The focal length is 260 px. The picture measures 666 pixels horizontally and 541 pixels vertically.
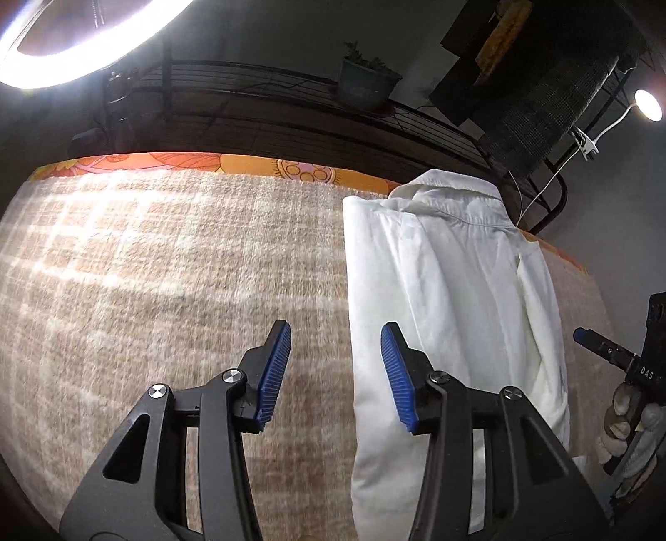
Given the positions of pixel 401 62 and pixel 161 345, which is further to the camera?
pixel 401 62

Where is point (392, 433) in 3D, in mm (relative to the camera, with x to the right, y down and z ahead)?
(31, 86, 111)

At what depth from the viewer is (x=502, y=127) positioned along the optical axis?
419mm

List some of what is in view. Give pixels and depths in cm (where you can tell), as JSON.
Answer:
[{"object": "checked beige blanket", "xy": [167, 271], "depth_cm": 12.5}, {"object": "orange patterned sheet", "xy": [250, 165], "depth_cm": 19.6}, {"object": "potted plant", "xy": [366, 81], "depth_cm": 44.9}, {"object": "black metal rack", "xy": [271, 88]}, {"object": "white collared shirt", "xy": [450, 291], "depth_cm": 17.6}]

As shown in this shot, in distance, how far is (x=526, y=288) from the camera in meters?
0.194

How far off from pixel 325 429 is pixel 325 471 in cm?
2.4

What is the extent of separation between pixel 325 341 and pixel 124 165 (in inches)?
8.63

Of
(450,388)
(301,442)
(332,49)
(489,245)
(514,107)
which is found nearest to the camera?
(450,388)

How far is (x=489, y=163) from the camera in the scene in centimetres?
69.6

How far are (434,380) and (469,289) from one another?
132mm

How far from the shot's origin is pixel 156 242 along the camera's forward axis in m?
0.131

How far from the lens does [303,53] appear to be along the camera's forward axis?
2.379 feet

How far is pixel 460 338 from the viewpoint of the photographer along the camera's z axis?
0.507 ft

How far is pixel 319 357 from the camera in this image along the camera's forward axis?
0.424ft

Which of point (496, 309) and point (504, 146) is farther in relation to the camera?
point (504, 146)

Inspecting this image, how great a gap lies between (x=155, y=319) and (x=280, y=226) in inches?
3.85

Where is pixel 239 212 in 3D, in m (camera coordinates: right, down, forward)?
(-0.062, -0.037, 0.162)

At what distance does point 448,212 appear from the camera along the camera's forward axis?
0.211m
